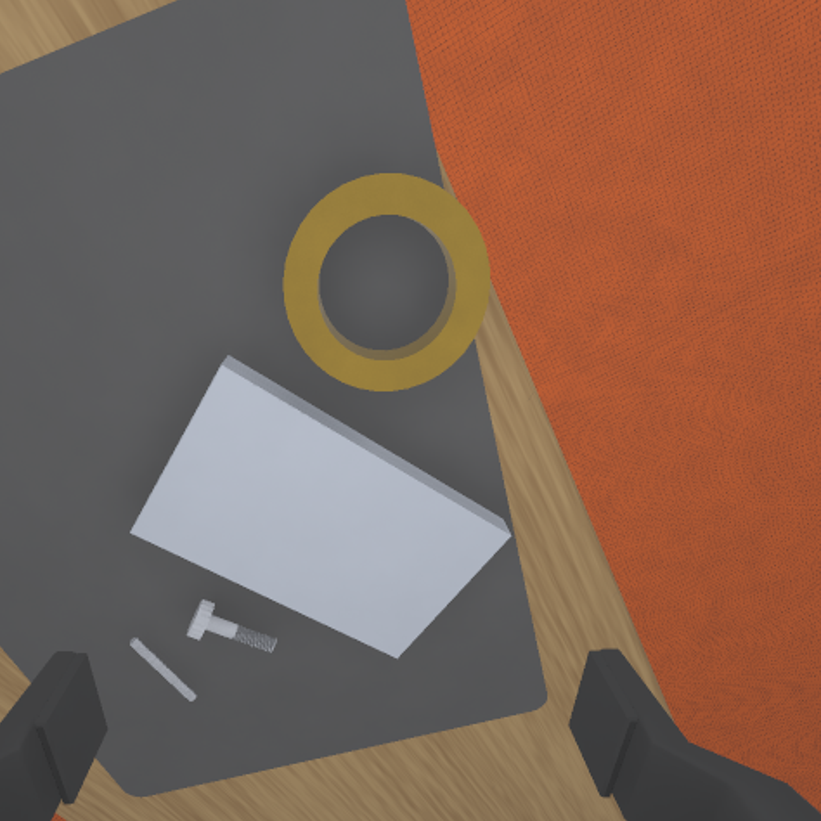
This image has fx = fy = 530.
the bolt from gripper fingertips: 31.8 cm
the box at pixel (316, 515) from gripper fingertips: 24.5 cm
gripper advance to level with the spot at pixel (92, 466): 25.1 cm
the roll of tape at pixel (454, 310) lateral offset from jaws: 6.3 cm to the right
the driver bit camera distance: 44.1 cm
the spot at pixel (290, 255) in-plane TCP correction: 2.7 cm to the left; 7.2 cm up
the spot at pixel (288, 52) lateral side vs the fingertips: left
